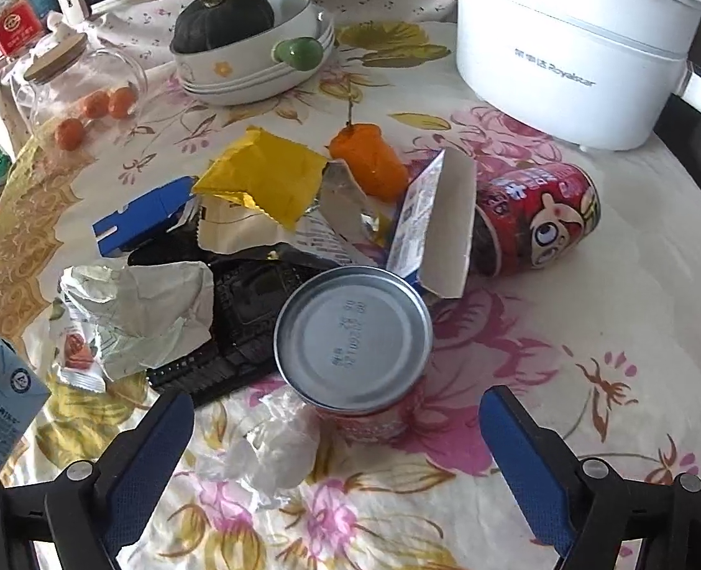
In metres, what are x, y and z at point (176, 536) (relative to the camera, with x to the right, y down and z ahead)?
(-0.094, 0.139, 0.161)

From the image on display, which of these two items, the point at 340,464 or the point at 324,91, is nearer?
the point at 340,464

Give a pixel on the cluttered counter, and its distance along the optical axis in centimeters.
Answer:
[646,345], 18.7 centimeters

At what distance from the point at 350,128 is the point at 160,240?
0.15 meters

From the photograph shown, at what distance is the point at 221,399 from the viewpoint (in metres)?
0.20

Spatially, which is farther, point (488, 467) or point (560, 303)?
point (560, 303)

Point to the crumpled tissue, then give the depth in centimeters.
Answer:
(273, 451), 14.6 centimeters

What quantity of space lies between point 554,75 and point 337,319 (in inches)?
9.80

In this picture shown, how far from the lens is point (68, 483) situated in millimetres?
59

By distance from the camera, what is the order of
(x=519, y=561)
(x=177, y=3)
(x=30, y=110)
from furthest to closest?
(x=177, y=3) > (x=30, y=110) > (x=519, y=561)

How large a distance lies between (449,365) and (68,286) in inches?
7.26

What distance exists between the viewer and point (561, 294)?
212mm

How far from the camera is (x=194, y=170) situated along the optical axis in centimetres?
29.9

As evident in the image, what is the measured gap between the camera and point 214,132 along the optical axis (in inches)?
12.74

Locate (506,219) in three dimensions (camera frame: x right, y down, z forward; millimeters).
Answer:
(82, -35, 188)

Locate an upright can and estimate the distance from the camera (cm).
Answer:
[353,339], 12.1 cm

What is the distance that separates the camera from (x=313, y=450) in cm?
15.5

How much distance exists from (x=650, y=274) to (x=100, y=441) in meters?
0.39

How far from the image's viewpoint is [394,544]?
0.15 meters

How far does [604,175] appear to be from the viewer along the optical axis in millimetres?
260
